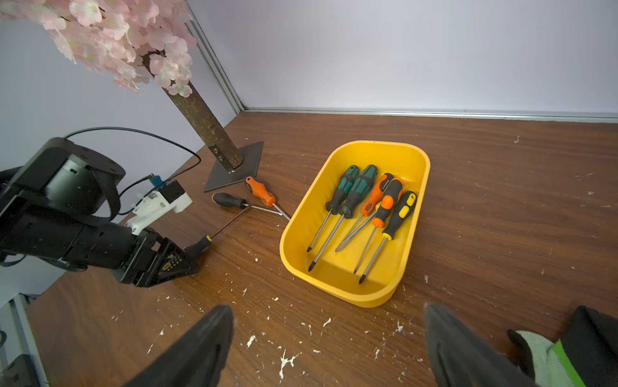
<question>Should you shift left or right to be lined up with the black-and-yellow screwdriver at pixel 406,204?</question>
<answer>right</answer>
<question>How much reach is still needed along the approach axis to get level with the orange-handled screwdriver at pixel 256,187 in centimeters?</question>
<answer>36.3 centimeters</answer>
<question>In which lateral direction, left or right, does the black screwdriver at pixel 346,180 sit relative to the gripper?</question>
<answer>right</answer>
<question>For the orange-handled screwdriver at pixel 256,187, what's the left/right correction for the gripper in centimeters?</question>
<answer>14.4 centimeters to the left</answer>
